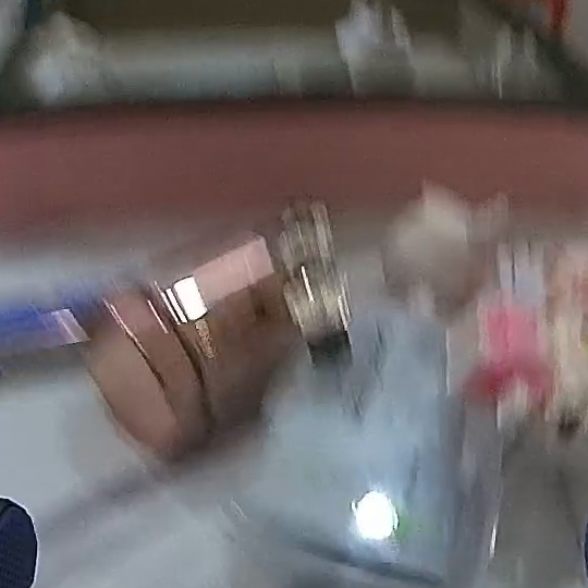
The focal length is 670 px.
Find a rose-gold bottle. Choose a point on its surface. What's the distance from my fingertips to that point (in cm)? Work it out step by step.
Where the fingertips would meet: at (304, 484), depth ≈ 13.1 cm
Rose-gold bottle: at (185, 356), depth ≈ 16.4 cm
Ahead = object depth - fingertip depth = 16.4 - 13.1 = 3.3 cm
Right of the fingertips ≈ -2.9 cm
Down from the fingertips ≈ -2.3 cm
Distance = √(ahead² + right² + down²) = √(3.3² + (-2.9)² + (-2.3)²) = 5.0 cm
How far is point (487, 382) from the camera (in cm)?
15.3
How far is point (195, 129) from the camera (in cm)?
23.7
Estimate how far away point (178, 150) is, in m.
0.242
